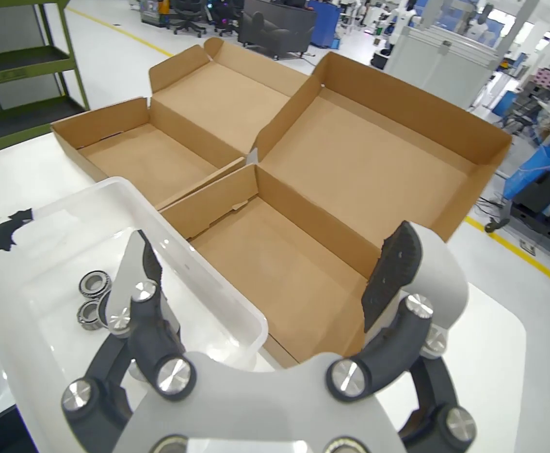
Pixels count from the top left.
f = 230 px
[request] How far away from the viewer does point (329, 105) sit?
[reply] It's 0.42 metres away.
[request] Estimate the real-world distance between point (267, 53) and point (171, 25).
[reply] They're about 1.49 metres apart.
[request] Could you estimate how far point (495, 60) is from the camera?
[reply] I'd say 1.72 metres.
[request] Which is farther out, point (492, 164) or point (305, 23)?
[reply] point (305, 23)
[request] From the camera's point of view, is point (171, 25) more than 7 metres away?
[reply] No.
